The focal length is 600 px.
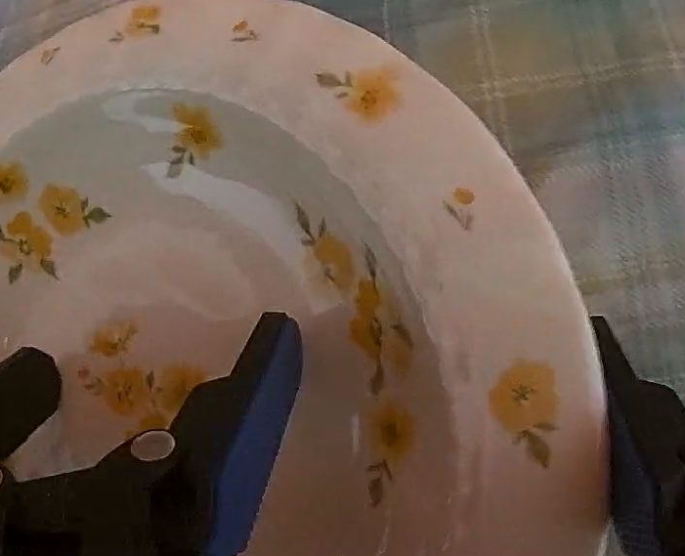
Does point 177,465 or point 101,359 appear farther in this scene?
point 101,359

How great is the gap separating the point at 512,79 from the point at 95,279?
0.386 ft

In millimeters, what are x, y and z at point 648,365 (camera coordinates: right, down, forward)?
(62, 20, 113)

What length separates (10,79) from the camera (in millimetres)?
144

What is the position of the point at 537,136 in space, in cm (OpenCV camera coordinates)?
(4.4, -3.2, 12.9)

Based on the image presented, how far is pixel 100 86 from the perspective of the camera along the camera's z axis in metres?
0.131

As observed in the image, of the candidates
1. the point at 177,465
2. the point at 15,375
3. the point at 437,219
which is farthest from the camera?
the point at 15,375

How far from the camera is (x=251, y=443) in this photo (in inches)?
3.63

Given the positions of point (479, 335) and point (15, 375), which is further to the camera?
point (15, 375)

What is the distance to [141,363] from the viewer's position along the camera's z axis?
0.143 meters

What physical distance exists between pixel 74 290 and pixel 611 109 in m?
0.143

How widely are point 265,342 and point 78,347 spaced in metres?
0.068

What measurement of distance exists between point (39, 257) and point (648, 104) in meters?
0.161

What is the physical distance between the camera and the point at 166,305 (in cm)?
14.3

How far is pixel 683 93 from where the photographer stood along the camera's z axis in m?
0.119

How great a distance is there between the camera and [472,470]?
0.296 feet

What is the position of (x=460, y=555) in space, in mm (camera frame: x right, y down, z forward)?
(17, 45, 88)

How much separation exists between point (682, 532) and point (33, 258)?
16.0 cm

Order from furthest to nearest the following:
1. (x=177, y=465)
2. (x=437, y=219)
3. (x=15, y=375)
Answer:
1. (x=15, y=375)
2. (x=437, y=219)
3. (x=177, y=465)

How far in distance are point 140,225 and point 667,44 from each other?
139 mm

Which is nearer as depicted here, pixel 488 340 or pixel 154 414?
pixel 488 340

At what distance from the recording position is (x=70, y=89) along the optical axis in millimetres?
134

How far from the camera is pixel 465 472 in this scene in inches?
3.57
